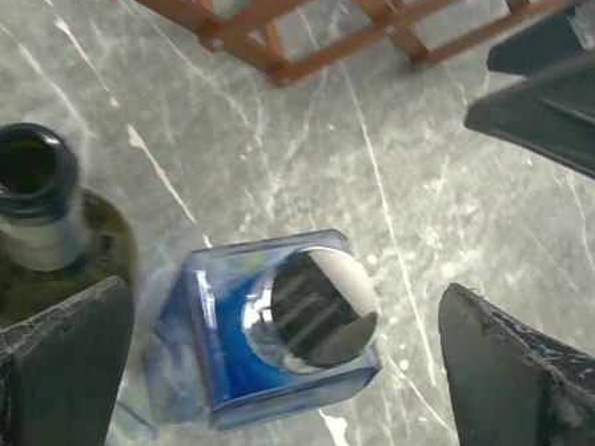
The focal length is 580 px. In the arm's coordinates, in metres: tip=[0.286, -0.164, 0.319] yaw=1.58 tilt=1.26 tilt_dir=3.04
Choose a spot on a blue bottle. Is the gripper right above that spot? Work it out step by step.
Blue bottle: at (260, 356)
Going straight down, the gripper lands at: (280, 291)
Error right in the picture ~ 0.002 m
Error up in the picture ~ -0.014 m
Picture right, in the arm's axes = (cos(yaw), sin(yaw)) = (cos(1.58), sin(1.58)) = (-0.009, 1.000)
Picture up, in the arm's axes = (-sin(yaw), cos(yaw)) = (-1.000, -0.009)
Move = error right * picture right + error up * picture up = 0.002 * (-0.009, 1.000) + (-0.014) * (-1.000, -0.009) = (0.014, 0.002) m
Goal = tip + move = (0.286, -0.164) + (0.014, 0.002) = (0.300, -0.162) m
Distance to move = sqrt(0.014**2 + 0.002**2) = 0.014 m
Lined up (within 0.02 m)? 0.014 < 0.02, so yes
